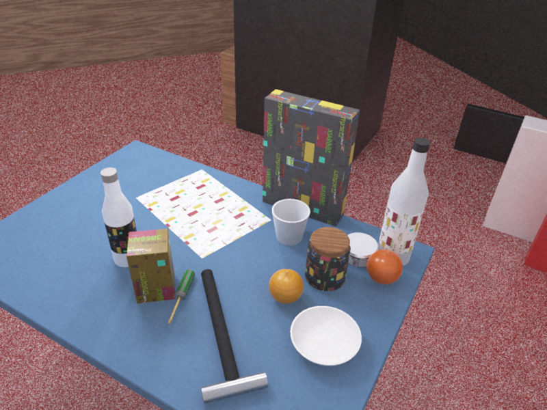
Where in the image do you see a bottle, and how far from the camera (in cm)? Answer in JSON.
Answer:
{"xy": [406, 205], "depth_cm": 94.8}

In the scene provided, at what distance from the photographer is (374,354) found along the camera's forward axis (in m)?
0.867

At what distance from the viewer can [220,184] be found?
1.284 meters

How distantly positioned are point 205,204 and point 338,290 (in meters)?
0.426

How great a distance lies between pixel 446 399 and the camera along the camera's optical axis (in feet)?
5.262

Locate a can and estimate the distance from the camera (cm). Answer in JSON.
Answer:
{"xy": [361, 249], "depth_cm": 104.4}

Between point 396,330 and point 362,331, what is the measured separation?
0.068 metres

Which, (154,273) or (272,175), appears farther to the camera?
(272,175)

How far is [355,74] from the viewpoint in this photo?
246.7cm

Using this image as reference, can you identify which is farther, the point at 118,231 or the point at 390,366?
the point at 390,366

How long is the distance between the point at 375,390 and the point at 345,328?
2.814 feet

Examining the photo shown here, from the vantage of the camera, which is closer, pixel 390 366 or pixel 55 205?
pixel 55 205

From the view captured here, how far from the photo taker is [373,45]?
2407 mm

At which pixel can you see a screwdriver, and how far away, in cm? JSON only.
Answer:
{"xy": [183, 289], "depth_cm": 95.3}

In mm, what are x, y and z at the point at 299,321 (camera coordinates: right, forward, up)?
(51, 898, -224)

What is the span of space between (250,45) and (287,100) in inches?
71.03

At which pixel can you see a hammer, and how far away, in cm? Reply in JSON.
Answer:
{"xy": [225, 352], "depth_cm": 83.2}

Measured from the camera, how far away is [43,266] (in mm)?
1020

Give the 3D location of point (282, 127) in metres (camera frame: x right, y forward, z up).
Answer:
(0.020, 1.069, 0.178)

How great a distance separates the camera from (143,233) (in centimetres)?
91.7

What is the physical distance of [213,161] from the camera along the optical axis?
2756mm
